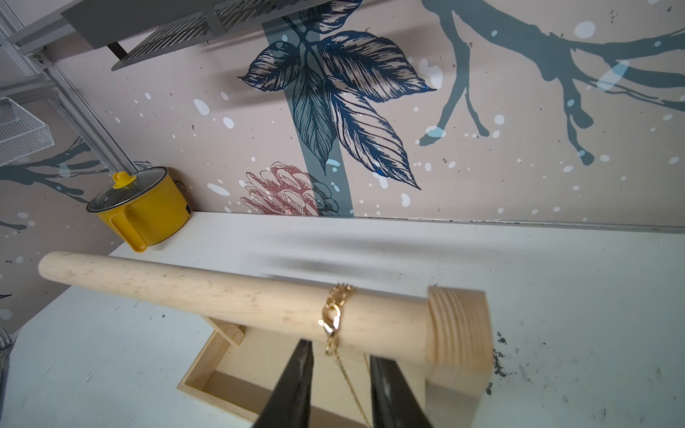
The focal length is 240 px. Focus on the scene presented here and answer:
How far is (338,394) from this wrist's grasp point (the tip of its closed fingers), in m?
0.23

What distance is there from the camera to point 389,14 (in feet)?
1.05

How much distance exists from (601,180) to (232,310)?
0.50 meters

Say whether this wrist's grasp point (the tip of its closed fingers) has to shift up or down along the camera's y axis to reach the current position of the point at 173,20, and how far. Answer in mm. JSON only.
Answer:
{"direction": "up", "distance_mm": 229}

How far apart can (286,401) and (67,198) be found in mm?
831

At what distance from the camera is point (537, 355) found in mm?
264

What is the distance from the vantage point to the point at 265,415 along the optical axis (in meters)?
0.06

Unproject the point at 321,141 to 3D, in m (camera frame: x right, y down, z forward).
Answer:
(-0.036, -0.126, 0.463)

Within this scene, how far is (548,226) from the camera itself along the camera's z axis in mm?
390

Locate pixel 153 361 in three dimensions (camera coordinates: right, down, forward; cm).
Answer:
(-28.0, 21.0, 35.8)

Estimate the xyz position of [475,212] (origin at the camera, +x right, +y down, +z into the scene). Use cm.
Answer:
(24.8, 0.1, 44.4)

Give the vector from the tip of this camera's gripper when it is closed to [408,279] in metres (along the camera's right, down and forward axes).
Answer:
(0.104, 0.046, 0.274)

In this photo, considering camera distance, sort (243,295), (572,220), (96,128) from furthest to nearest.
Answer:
(96,128) → (572,220) → (243,295)

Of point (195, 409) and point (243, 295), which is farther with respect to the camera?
point (195, 409)

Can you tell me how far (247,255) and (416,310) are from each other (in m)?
0.47

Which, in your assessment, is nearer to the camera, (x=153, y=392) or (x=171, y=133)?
(x=153, y=392)

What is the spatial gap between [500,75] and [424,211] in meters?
0.23

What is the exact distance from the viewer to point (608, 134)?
319 mm

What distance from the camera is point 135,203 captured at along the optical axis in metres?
0.52

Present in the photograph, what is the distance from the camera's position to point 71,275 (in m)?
0.15

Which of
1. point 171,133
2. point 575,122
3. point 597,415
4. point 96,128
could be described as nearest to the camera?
point 597,415

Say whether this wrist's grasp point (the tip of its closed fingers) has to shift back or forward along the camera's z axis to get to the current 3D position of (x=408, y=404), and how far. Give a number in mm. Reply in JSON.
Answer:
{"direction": "back", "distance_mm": 32}

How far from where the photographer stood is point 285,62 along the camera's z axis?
0.40 meters

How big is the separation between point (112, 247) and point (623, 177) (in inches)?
42.88

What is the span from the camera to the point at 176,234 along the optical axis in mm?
599

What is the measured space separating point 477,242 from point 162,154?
2.435 feet

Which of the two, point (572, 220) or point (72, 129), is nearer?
point (572, 220)
